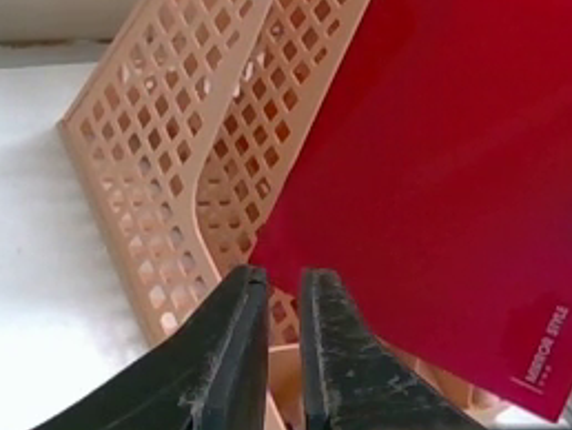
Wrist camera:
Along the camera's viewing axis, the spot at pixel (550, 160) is 56.2cm out.
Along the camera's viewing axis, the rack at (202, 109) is 56.4cm out.
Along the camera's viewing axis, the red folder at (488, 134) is 58.0cm out.
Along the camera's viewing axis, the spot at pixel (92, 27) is 80.5cm out.
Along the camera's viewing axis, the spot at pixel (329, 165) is 62.5cm out.
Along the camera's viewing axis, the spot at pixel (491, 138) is 58.0cm out.
